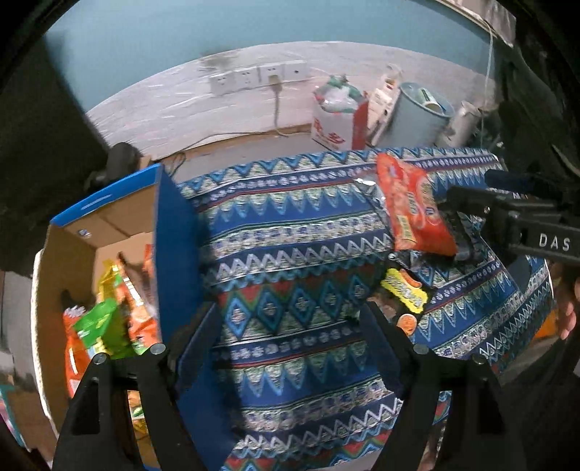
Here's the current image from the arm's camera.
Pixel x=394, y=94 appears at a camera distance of 0.618 m.
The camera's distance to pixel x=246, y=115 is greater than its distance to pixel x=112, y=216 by 0.519 m.
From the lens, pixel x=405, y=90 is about 0.605 m away.
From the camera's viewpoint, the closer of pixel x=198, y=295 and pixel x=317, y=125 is pixel x=198, y=295.
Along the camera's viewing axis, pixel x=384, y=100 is 0.657 m out.
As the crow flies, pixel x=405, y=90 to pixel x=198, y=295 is 0.919 m.
